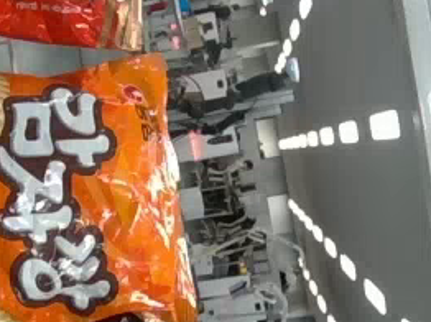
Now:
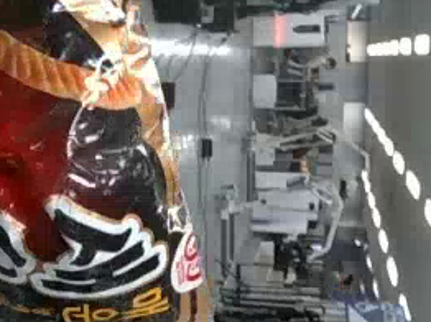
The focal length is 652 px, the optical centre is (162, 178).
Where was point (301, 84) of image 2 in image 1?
[225, 190]
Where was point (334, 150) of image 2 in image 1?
[268, 247]
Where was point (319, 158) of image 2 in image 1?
[255, 256]
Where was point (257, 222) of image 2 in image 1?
out of view
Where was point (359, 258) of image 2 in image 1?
out of view
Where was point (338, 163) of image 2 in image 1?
[273, 258]
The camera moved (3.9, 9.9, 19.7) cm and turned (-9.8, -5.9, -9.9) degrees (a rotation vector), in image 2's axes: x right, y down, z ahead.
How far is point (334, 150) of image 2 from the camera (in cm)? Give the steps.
In image 1: (268, 247)
Lens distortion: small
With the camera's turn undone = (268, 247) rotated by (9.8, 5.9, 9.9) degrees = (333, 159)
Parallax in y = 159 - 150 = 9 px, too small to triangulate
Estimated depth ≈ 613.4 cm
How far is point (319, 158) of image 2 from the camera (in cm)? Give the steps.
In image 1: (255, 256)
Lens distortion: small
With the camera's turn undone = (255, 256) rotated by (9.8, 5.9, 9.9) degrees = (318, 166)
Parallax in y = 166 - 158 = 8 px, too small to triangulate
Estimated depth ≈ 620.7 cm
